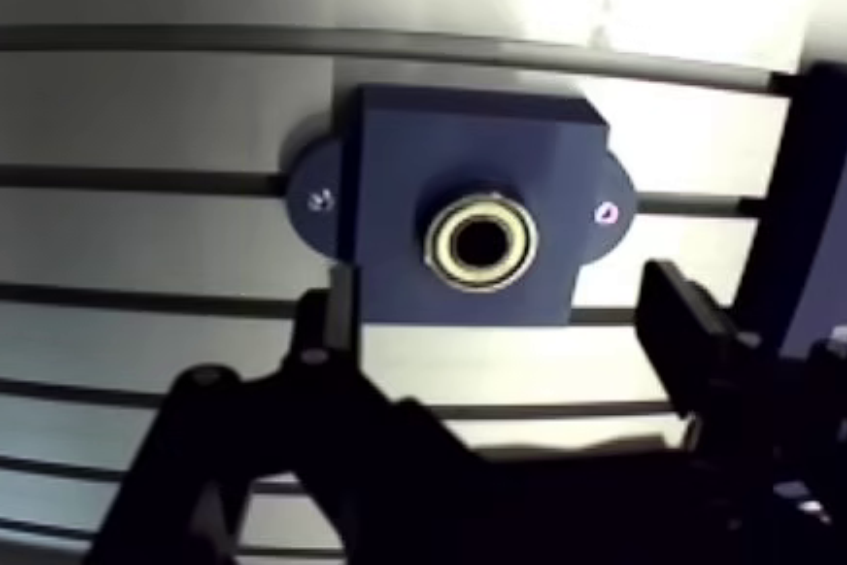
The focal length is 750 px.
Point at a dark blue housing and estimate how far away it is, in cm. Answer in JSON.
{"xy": [476, 146], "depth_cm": 21.8}
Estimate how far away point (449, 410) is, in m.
0.302
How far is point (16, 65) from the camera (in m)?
0.224
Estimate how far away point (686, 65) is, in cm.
24.2
